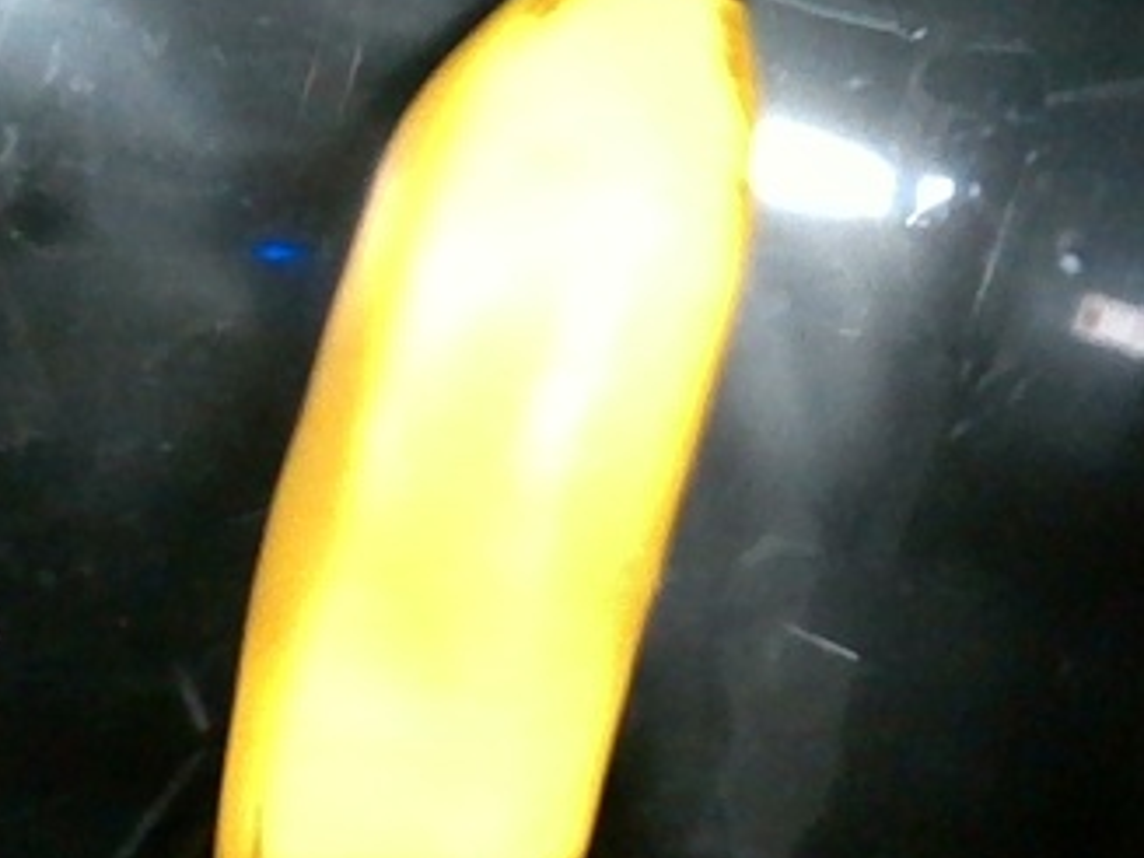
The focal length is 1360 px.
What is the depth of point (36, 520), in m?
0.153
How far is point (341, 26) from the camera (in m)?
0.150
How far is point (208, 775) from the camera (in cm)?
15.7
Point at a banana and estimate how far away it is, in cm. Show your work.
Location: (481, 488)
Endpoints: (276, 506), (650, 593)
Apparent span = √((650 − 276)² + (593 − 506)²) = 384 px
True span ≈ 3.5 cm
Depth = focal length × true span ÷ apparent span = 1360 × 3.5 ÷ 384 = 12.4 cm
